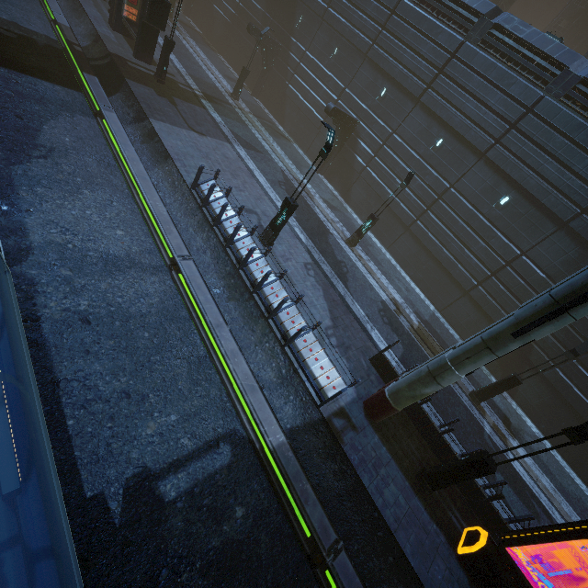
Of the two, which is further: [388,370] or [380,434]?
[388,370]

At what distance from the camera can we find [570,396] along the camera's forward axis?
16422 millimetres

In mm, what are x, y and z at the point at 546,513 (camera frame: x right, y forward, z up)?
(11004, 12828, -9561)

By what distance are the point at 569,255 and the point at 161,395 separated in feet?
68.2

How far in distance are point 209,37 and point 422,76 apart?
93.0 feet

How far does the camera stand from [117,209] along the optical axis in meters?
11.6

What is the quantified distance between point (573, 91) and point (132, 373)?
2401 centimetres

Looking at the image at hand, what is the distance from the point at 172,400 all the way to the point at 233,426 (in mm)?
1965

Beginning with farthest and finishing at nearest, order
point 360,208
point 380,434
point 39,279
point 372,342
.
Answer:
point 360,208, point 372,342, point 380,434, point 39,279

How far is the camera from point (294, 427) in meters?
9.54

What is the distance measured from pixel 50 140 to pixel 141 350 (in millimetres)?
10169

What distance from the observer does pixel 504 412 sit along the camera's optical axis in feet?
54.7

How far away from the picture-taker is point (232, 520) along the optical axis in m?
7.30

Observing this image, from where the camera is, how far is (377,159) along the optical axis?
73.3 feet

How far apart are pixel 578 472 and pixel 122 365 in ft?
78.8

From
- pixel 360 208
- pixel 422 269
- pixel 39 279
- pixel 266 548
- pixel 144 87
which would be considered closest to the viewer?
pixel 266 548

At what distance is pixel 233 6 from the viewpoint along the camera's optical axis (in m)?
30.8

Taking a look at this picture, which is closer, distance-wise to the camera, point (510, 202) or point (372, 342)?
point (372, 342)

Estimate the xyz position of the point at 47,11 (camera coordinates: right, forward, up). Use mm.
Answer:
(-15483, 18453, 17732)

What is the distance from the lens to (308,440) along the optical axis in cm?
940

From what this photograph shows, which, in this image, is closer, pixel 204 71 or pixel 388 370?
pixel 388 370

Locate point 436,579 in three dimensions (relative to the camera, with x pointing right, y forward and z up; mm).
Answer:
(3941, 8109, -7869)

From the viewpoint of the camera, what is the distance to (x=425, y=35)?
1925cm
